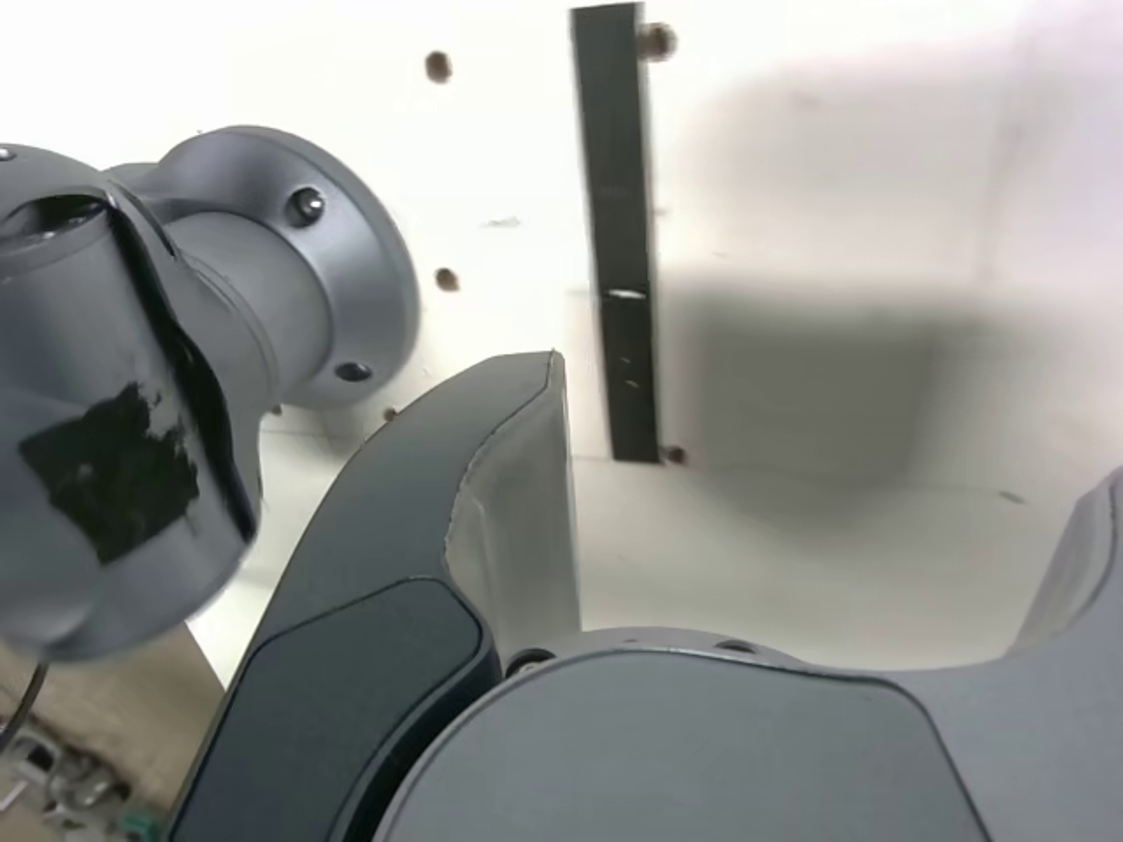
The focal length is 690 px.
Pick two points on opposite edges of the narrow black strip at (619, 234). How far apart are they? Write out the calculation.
True span ≈ 1.7 cm
Edge pixels: (593, 236), (648, 232)
Apparent span = sqrt((648 - 593)^2 + (236 - 232)^2) = 55 px
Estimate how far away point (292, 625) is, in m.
0.07
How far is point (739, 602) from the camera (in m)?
0.28
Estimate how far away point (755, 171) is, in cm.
19.1
